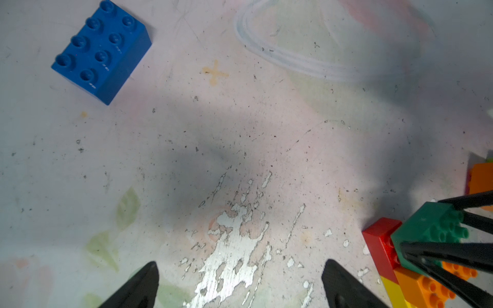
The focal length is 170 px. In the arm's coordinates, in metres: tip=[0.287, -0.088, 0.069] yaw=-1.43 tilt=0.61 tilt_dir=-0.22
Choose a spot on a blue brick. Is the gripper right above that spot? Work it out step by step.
Blue brick: at (100, 50)
Going straight down, the gripper lands at: (224, 231)
Gap right in the image ≈ -0.094 m
Gap up in the image ≈ 0.129 m
Image right, in the arm's axes = (cos(yaw), sin(yaw)) = (cos(-1.43), sin(-1.43)) = (0.140, -0.990)
Image up, in the arm's axes = (-sin(yaw), cos(yaw)) = (0.990, 0.140)
Move = gap right * image right + gap up * image up = -0.094 * (0.140, -0.990) + 0.129 * (0.990, 0.140) = (0.115, 0.111) m
Goal = tip + move = (0.287, -0.088) + (0.115, 0.111) = (0.402, 0.023) m
Distance to move = sqrt(0.115^2 + 0.111^2) = 0.160 m
Lined up (within 0.02 m)? 0.160 >= 0.02, so no
